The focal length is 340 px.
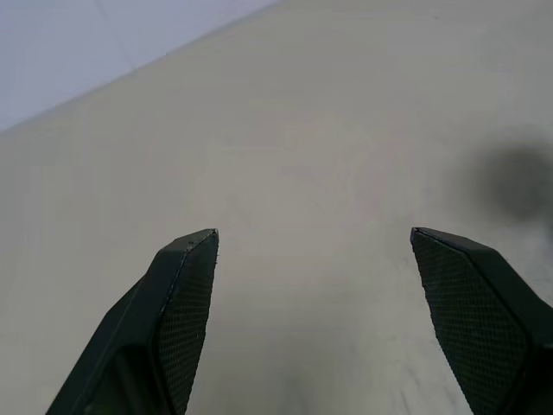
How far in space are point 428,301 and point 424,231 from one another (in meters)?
0.020

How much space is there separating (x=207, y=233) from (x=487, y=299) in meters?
0.068

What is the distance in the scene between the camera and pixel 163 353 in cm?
6.0

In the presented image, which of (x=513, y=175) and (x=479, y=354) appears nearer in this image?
(x=479, y=354)

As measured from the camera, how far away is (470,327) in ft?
0.235

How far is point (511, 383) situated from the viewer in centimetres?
6.0

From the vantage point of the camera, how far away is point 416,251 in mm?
101

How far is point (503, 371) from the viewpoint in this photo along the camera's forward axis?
6.2 centimetres

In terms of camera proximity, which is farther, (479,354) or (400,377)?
(400,377)

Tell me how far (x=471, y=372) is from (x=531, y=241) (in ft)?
0.560

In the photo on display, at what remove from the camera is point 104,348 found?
58 mm

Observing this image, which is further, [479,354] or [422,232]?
[422,232]

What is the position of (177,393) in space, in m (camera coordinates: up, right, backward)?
(-0.036, -0.019, -0.066)

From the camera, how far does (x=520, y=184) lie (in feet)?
0.751

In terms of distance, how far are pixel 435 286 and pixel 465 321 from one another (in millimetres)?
16

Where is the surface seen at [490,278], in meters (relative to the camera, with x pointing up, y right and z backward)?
(-0.014, 0.043, -0.067)

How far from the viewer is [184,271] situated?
0.237 feet

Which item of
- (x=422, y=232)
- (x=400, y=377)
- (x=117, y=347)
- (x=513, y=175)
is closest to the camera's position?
(x=117, y=347)

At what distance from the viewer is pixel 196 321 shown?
77 mm

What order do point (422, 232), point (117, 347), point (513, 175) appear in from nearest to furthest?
point (117, 347) < point (422, 232) < point (513, 175)

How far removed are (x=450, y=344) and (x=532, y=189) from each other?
0.649 ft

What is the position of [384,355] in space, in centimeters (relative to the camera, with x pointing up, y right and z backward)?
(-6.7, 4.9, -15.5)
